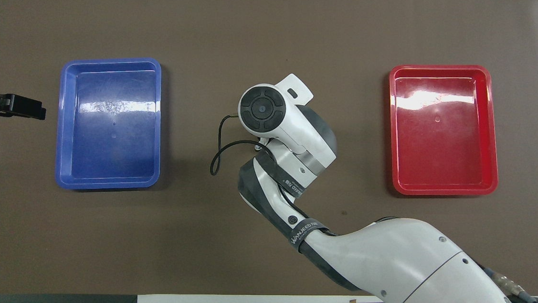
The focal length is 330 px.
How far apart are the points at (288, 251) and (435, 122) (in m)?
0.503
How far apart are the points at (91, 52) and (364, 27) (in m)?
0.742
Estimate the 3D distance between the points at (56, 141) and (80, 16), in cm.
34.6
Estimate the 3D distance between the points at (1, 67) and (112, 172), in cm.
42.7
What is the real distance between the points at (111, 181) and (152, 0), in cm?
49.6
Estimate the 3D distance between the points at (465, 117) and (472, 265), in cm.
59.4
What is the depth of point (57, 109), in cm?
85.4
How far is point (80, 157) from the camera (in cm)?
84.8
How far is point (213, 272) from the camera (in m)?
0.817
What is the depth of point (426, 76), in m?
0.867
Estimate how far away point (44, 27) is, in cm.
89.3
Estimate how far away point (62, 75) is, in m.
0.849
